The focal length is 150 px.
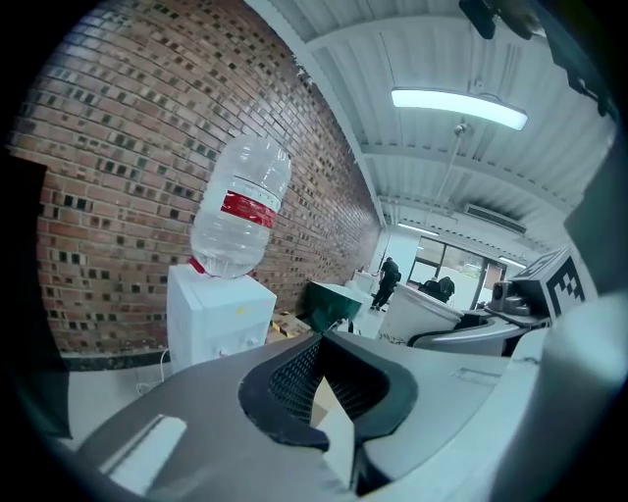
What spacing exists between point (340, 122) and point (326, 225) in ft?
3.958

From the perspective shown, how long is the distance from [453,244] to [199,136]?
5.796 m

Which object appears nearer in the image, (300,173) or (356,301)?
(300,173)

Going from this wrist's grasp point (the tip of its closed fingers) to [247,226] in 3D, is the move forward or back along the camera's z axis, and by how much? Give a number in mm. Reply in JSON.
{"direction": "forward", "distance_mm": 261}

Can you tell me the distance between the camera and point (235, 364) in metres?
0.061

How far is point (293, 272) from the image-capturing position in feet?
4.957

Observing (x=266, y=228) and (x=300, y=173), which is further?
(x=300, y=173)

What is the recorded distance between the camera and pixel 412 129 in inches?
53.95

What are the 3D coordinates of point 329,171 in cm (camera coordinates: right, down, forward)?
(12.7, -87.5, 145.7)

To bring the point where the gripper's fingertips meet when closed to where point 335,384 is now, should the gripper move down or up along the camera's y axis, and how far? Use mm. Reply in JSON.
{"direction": "down", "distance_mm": 38}

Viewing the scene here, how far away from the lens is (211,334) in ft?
0.977

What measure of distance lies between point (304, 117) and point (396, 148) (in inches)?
61.68

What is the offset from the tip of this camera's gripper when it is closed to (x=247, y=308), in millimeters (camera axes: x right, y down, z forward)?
(-209, 108, 279)

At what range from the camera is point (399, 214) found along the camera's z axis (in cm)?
396.0

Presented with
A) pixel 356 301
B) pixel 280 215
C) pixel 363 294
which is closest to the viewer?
pixel 280 215

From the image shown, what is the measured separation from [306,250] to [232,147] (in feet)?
4.219

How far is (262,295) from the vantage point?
0.452 meters

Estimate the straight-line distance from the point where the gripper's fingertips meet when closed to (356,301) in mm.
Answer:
1449

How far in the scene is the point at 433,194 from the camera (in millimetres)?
2462

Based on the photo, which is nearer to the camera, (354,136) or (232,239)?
(232,239)

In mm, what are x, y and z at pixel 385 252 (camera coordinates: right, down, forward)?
(2170, -10, 4491)

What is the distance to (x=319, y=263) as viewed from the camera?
6.229ft

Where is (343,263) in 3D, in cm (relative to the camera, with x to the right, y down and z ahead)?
(48.0, 19.0, 263.5)

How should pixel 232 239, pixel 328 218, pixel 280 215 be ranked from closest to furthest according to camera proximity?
pixel 232 239
pixel 280 215
pixel 328 218

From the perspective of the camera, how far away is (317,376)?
0.093 m

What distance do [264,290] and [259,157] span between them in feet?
1.382

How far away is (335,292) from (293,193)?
3.369 ft
